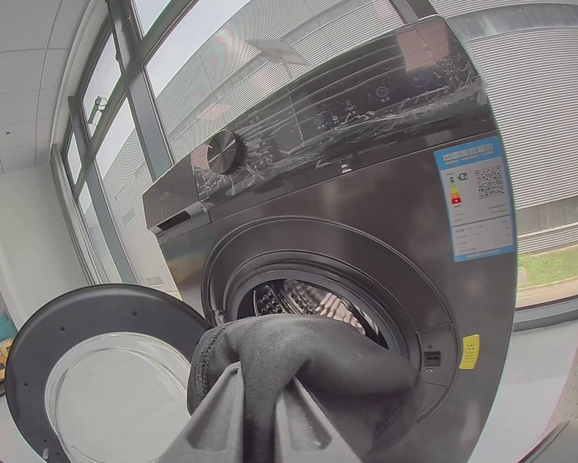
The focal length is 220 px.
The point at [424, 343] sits 25 cm from the camera.
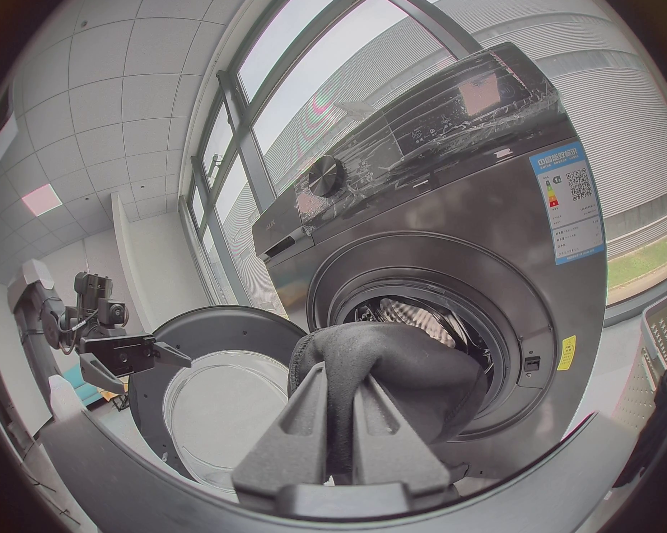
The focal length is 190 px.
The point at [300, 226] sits 31 cm from the camera.
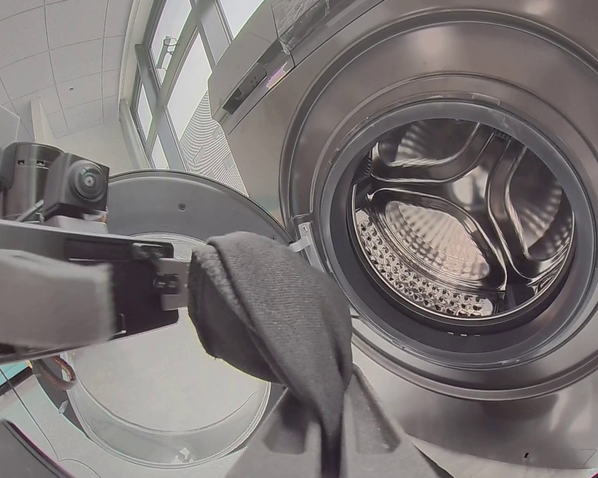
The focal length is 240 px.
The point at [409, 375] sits 32 cm from the camera.
